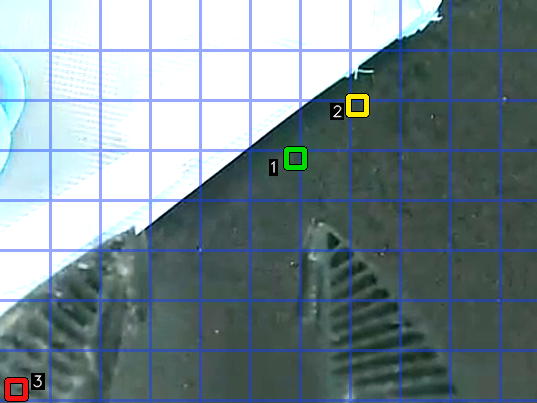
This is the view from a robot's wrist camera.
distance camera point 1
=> Maybe 25.6 cm.
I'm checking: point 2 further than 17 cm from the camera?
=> Yes
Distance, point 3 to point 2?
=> Approximately 20.0 cm.
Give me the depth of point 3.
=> Depth: 9.0 cm.
